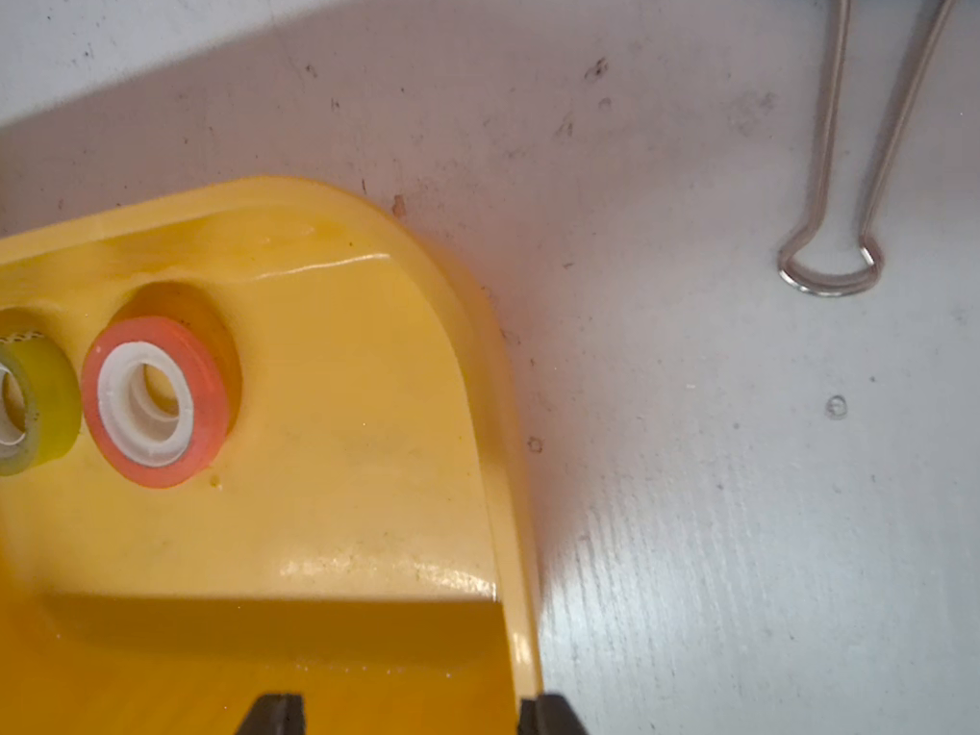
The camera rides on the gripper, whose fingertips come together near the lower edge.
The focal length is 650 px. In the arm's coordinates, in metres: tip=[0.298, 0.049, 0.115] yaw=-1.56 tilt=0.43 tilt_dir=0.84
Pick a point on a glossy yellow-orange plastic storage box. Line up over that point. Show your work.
Glossy yellow-orange plastic storage box: at (65, 620)
Going straight down, the gripper lands at: (498, 592)
Offset right in the picture ≈ -0.200 m
Offset up in the picture ≈ -0.081 m
Picture right, in the arm's axes = (cos(yaw), sin(yaw)) = (cos(-1.56), sin(-1.56)) = (0.011, -1.000)
Picture up, in the arm's axes = (-sin(yaw), cos(yaw)) = (1.000, 0.011)
Move = offset right × picture right + offset up × picture up = -0.200 × (0.011, -1.000) + (-0.081) × (1.000, 0.011) = (-0.083, 0.199) m
Goal = tip + move = (0.298, 0.049) + (-0.083, 0.199) = (0.215, 0.248) m
Length of the move = √((-0.083)² + 0.199²) = 0.216 m
Already lined up (within 0.02 m)? 0.216 ≥ 0.02, so no
